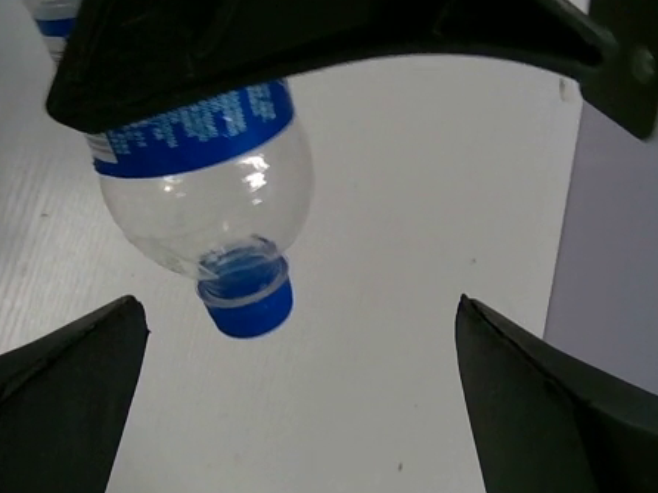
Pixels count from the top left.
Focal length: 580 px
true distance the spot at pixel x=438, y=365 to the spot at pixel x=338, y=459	14.0 cm
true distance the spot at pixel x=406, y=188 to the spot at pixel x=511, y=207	17.4 cm
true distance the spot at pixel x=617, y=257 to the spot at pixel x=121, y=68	64.1 cm
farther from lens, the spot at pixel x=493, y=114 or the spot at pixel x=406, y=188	the spot at pixel x=493, y=114
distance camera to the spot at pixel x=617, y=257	64.5 cm
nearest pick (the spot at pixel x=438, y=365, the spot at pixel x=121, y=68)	the spot at pixel x=121, y=68
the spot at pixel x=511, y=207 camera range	61.8 cm
